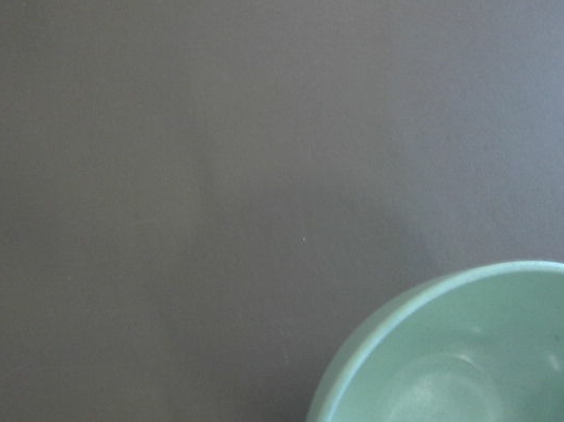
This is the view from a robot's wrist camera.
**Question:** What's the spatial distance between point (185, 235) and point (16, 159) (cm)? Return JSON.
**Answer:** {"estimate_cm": 7.6}

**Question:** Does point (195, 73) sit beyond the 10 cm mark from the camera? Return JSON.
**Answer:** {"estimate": true}

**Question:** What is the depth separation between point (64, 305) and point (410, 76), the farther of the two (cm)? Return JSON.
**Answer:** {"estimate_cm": 3.7}

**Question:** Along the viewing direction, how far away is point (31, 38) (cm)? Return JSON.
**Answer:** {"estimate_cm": 20.4}

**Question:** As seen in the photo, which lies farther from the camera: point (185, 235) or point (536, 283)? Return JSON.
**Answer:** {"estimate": "point (185, 235)"}

